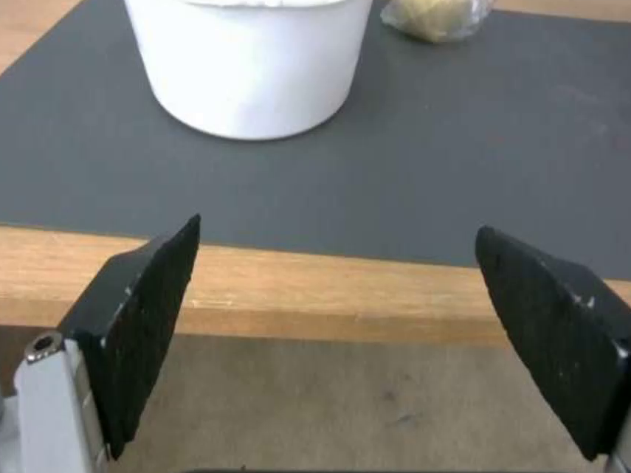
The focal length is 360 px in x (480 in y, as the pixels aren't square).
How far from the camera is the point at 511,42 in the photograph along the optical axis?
460mm

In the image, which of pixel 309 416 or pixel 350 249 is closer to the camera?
pixel 350 249

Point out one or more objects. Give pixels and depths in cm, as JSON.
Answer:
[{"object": "bowl", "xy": [250, 52], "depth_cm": 23.9}, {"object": "knotted bag", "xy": [439, 5], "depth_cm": 38.9}]

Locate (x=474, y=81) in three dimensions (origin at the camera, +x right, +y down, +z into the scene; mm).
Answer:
(171, -125, 387)

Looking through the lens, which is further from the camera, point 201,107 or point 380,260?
point 201,107

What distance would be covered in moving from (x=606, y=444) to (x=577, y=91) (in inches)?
16.42

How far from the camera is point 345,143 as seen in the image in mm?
302

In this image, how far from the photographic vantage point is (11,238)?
214 mm

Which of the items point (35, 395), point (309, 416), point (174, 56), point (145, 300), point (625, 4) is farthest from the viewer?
point (309, 416)

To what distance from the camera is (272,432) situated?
892 millimetres

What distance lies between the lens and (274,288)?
214 mm

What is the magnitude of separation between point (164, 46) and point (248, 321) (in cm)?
16.0

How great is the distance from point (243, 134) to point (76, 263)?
0.135 metres

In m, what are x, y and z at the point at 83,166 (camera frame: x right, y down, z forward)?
(-0.169, -0.038, 0.256)

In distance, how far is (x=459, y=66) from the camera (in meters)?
0.405

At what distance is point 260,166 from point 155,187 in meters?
0.077

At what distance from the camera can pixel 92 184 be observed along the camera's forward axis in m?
0.247

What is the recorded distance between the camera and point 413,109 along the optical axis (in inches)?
13.50
